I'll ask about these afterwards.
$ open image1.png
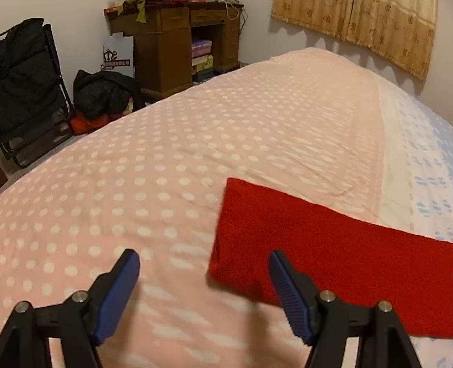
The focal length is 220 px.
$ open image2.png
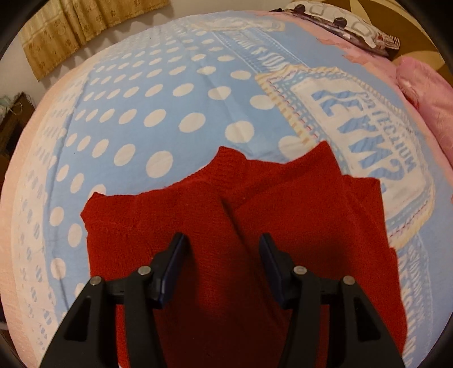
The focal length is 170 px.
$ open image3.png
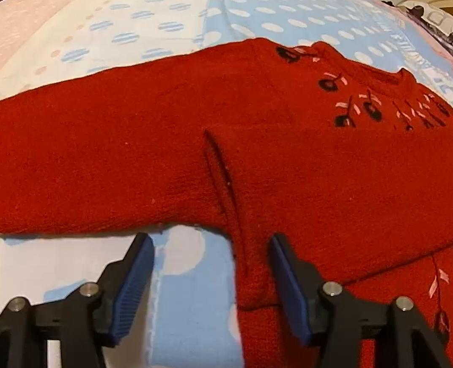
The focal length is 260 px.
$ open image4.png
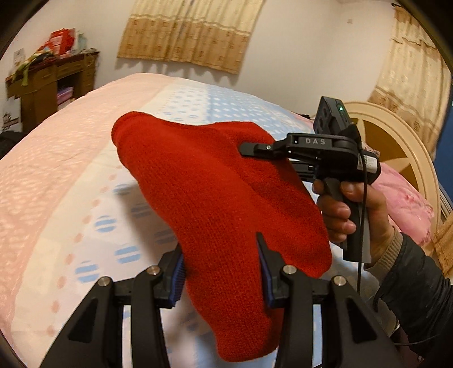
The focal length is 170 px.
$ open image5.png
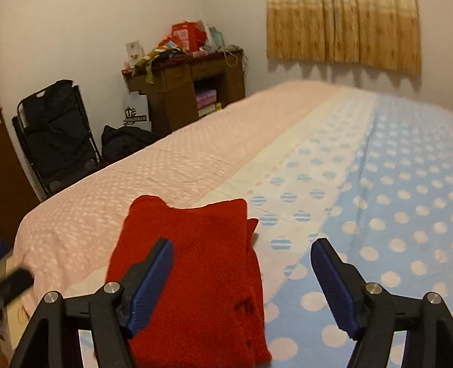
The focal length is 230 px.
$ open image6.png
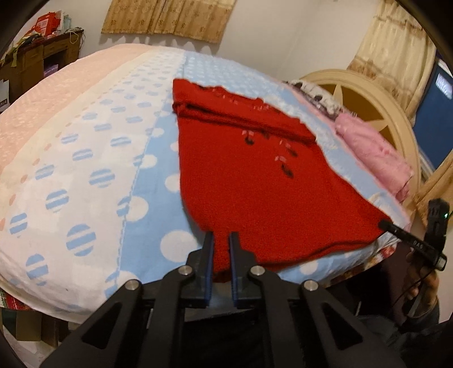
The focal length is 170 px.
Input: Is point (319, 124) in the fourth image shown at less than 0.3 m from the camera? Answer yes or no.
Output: Yes
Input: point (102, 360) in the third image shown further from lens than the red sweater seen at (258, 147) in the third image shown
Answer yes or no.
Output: No
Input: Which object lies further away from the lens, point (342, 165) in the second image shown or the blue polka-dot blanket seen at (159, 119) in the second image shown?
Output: The blue polka-dot blanket seen at (159, 119) in the second image shown
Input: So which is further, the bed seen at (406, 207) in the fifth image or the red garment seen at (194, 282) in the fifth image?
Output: The bed
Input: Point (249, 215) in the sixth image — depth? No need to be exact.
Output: About 0.16 m
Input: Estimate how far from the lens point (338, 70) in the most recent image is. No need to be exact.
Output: About 1.03 m
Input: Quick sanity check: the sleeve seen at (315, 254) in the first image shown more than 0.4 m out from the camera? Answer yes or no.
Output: No
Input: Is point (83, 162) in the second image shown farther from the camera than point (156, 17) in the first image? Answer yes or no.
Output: No
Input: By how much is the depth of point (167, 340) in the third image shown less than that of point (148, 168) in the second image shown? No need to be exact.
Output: 0.07 m
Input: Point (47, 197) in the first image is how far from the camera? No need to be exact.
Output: About 0.15 m
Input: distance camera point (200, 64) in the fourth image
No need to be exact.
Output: About 1.57 m
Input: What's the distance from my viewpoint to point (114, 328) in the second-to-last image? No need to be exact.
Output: About 0.06 m
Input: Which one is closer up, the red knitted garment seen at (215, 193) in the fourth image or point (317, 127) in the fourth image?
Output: The red knitted garment seen at (215, 193) in the fourth image
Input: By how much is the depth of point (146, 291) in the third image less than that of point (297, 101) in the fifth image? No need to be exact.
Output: 0.77 m
